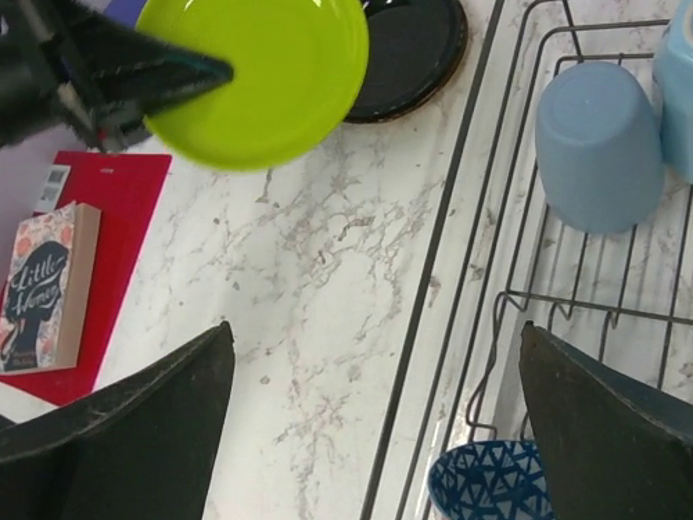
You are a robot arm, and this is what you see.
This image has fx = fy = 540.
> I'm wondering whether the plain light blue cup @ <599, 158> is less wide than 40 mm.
Nope
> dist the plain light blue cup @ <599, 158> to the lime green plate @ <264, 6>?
Around 228 mm
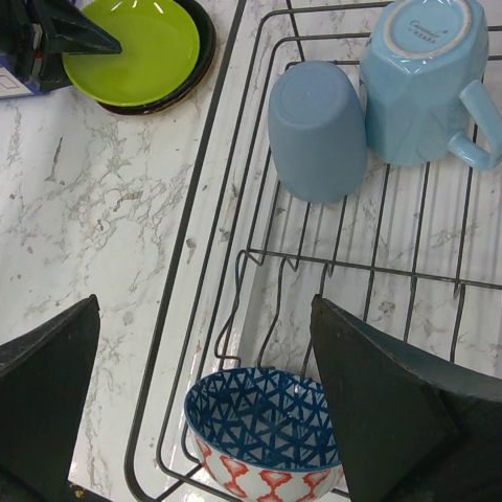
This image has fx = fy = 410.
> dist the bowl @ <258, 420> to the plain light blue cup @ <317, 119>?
Around 226 mm
